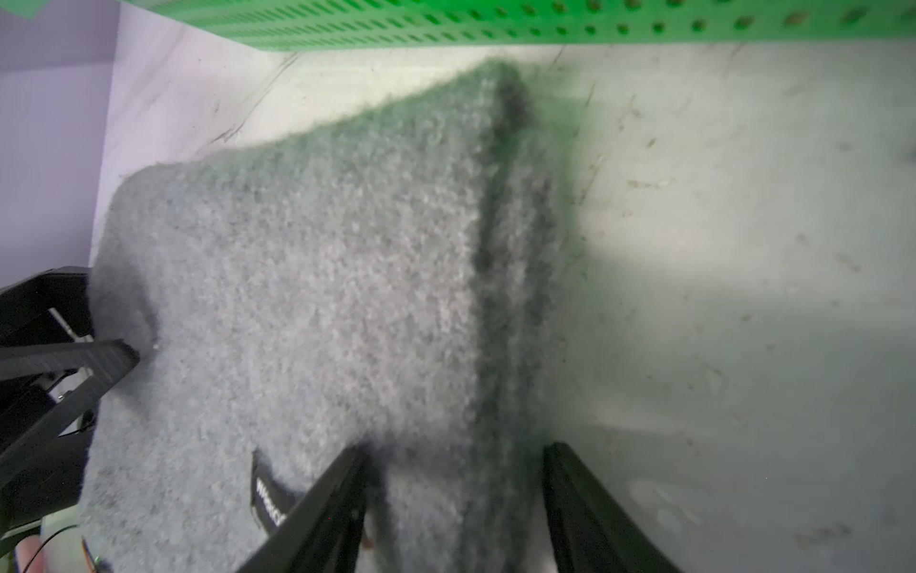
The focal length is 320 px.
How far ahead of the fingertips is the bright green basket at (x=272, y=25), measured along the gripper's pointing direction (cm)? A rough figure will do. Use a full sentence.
Depth-wise, along the approach, the bright green basket at (x=272, y=25) lies in front of the fingers by 11 cm.
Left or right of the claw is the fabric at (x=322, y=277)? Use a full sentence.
Aligning the TCP with the fabric at (x=322, y=277) requires a shift to the left.
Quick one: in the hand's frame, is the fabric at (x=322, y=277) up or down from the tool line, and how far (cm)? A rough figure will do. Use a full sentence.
The up/down move of the end effector in its own frame that lines it up with the fabric at (x=322, y=277) is 5 cm up.
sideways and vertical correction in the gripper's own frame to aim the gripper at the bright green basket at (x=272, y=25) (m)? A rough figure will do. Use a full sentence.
The alignment correction needed for the bright green basket at (x=272, y=25) in the end effector's frame is 0.08 m to the left and 0.12 m up.
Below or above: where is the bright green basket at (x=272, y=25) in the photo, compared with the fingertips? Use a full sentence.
The bright green basket at (x=272, y=25) appears above the fingertips in the photo.
